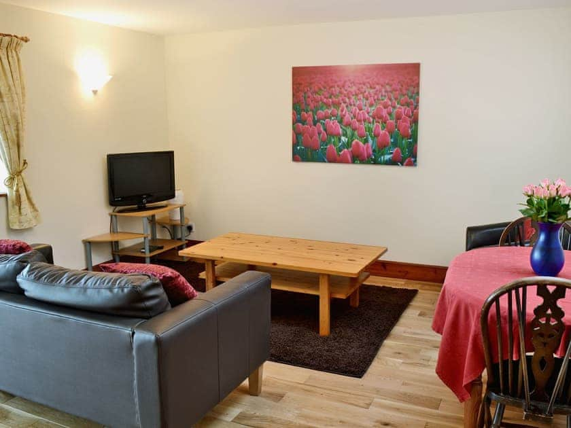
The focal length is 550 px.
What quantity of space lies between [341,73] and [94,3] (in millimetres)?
2195

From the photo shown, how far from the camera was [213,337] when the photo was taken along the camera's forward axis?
244 centimetres

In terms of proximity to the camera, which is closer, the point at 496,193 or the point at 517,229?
the point at 517,229

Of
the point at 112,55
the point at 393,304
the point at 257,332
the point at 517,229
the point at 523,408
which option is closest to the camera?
the point at 523,408

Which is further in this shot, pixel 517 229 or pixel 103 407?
pixel 517 229

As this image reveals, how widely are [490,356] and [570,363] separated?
1.06 feet

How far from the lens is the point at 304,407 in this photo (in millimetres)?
2873

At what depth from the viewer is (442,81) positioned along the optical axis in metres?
4.80

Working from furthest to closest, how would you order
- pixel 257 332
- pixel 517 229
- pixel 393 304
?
pixel 393 304
pixel 517 229
pixel 257 332

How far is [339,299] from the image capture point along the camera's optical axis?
14.7 feet

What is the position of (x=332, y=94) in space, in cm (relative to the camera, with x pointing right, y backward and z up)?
(44, -521, 112)

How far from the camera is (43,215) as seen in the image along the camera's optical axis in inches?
185

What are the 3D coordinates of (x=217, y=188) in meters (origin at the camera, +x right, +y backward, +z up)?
(-0.73, -5.96, 0.27)

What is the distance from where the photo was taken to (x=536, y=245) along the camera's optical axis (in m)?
2.55

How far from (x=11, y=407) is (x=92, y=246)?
249 centimetres

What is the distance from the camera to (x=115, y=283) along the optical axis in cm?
230

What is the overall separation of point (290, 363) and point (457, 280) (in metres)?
1.30

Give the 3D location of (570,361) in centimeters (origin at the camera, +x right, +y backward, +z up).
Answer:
(110, -214, -57)

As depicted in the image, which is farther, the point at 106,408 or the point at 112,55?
the point at 112,55

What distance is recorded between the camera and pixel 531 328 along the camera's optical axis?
199cm

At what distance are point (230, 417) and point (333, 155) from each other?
10.1 feet

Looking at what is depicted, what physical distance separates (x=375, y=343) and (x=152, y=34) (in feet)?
13.2

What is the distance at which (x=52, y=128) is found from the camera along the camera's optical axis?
15.5 ft
